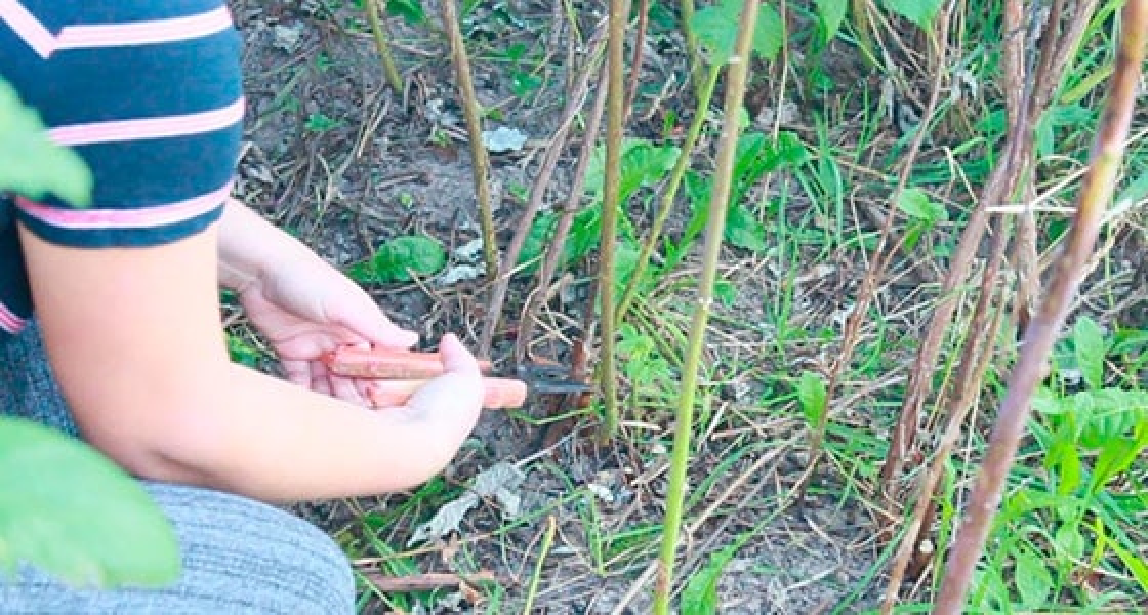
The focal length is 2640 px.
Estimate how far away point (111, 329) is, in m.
1.58
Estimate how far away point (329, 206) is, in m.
2.50
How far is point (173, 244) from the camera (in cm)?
157.4
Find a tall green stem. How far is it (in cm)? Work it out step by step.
Pixel: (669, 191)
Edge pixels: (620, 320), (718, 66)
Size in pixels = sqrt((718 - 620)^2 + (320 - 66)^2) = 272 px
Real size: about 22.0 cm
Depth = focal length * real size / size in pixels = 2640 * 22.0 / 272 = 213.5 cm
